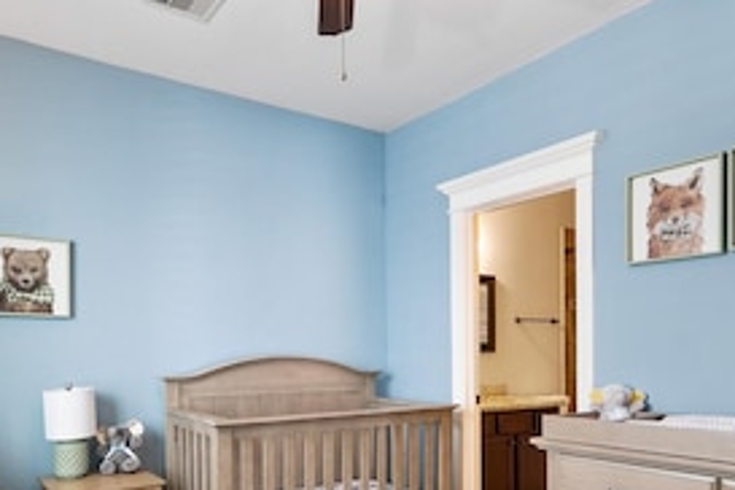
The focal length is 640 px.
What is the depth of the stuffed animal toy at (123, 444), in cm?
326.4
